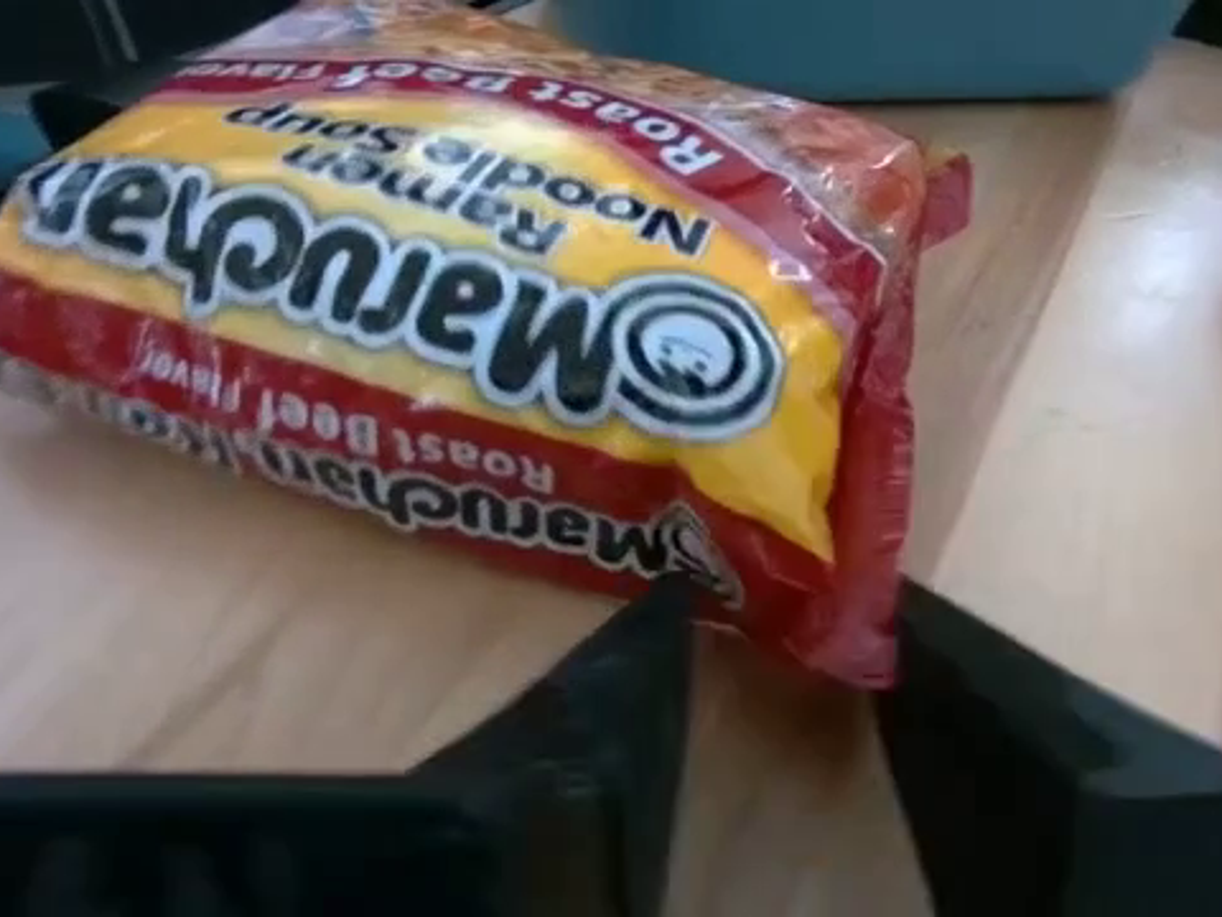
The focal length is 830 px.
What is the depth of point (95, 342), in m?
0.099
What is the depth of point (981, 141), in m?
0.222
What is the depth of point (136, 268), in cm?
9.7
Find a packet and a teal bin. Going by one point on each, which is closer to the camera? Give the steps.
Packet: pixel (477, 276), depth ≈ 9.6 cm
Teal bin: pixel (818, 49), depth ≈ 21.0 cm
Compare the depths: 9.6 < 21.0
Closer: packet
